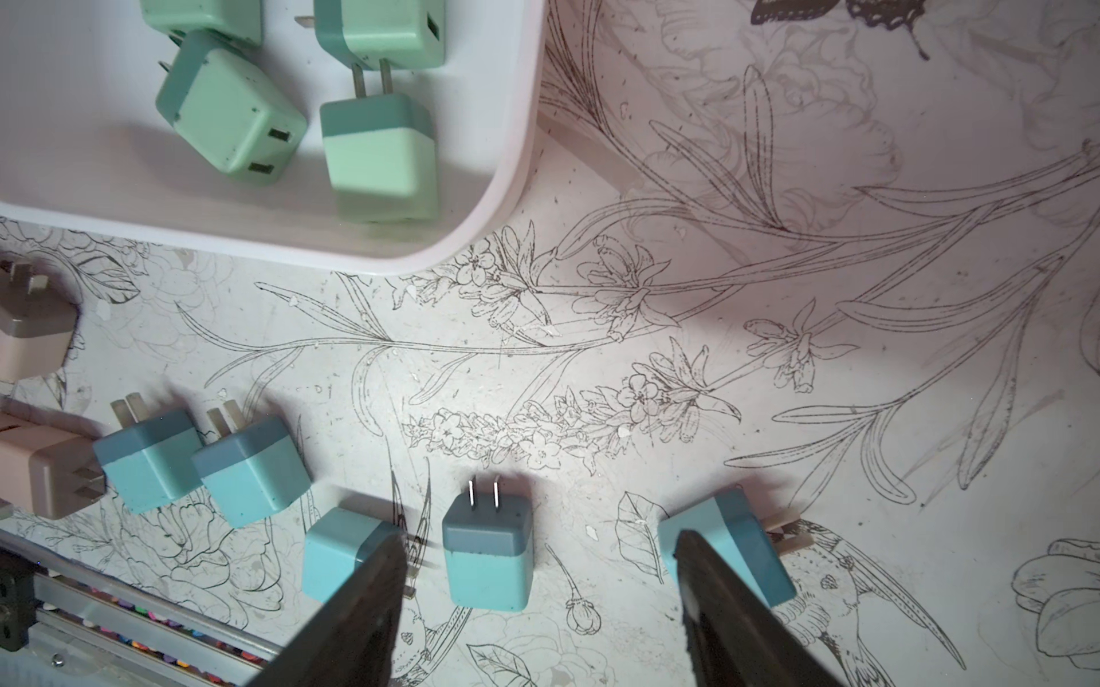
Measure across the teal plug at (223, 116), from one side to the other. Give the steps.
Real size: about 4.4 cm
Edge pixels: (195, 149), (262, 72)
Size in the image = sqrt((262 - 195)^2 + (149 - 72)^2) = 102 px
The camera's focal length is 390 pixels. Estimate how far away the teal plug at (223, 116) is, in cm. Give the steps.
Distance = focal length * real size / size in the image = 390 * 4.4 / 102 = 16.8 cm
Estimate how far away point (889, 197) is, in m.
0.157
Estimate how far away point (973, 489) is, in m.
0.170
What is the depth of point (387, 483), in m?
0.220
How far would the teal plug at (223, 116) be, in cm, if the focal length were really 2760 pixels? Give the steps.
Distance = focal length * real size / size in the image = 2760 * 4.4 / 102 = 119.1 cm
